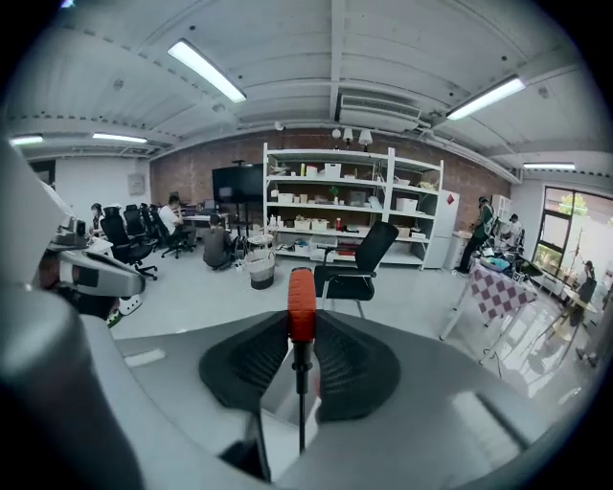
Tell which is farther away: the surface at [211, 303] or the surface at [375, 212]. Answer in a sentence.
My answer is the surface at [375, 212].
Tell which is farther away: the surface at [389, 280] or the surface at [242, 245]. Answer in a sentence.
My answer is the surface at [242, 245].
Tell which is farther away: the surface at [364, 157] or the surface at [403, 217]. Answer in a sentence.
My answer is the surface at [403, 217].
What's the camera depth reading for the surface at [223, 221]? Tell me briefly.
2.91 metres or so.
